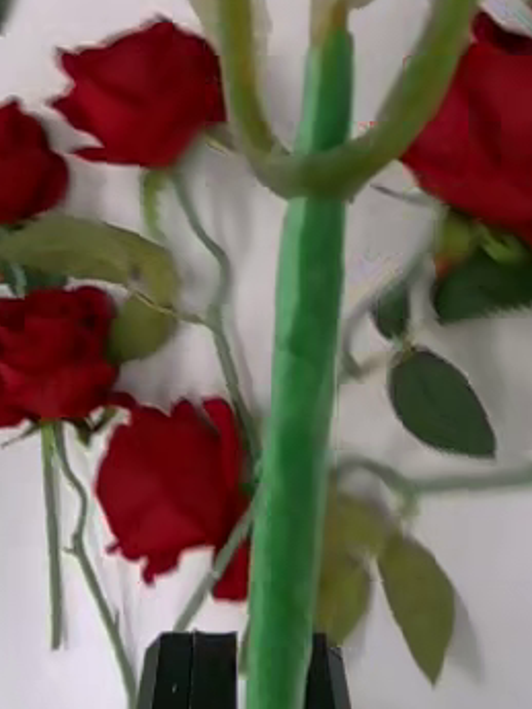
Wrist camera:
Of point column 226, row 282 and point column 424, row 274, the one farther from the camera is point column 226, row 282.
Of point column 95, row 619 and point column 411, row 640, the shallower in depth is point column 411, row 640.
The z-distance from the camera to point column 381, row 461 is 37.3cm.
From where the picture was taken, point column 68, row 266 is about 42.5cm away.
